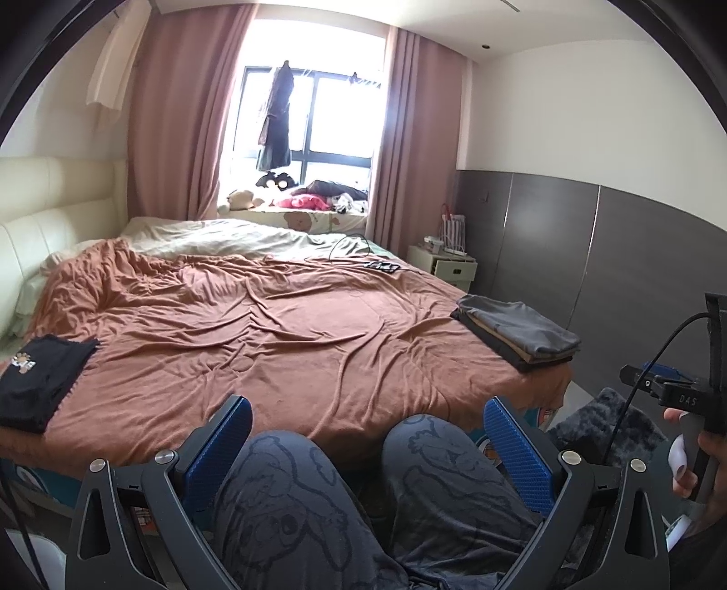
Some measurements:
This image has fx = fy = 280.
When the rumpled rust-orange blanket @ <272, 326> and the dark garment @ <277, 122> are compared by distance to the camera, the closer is the rumpled rust-orange blanket.
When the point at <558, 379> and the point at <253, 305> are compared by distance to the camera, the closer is the point at <558, 379>.
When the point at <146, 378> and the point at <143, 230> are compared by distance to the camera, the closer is the point at <146, 378>.
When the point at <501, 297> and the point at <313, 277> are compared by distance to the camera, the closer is the point at <313, 277>.
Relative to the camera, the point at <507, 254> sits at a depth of 1.83 m.
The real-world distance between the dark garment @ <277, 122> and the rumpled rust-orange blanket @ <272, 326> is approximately 1.93 m.
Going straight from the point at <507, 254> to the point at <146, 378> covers 2.13 m.
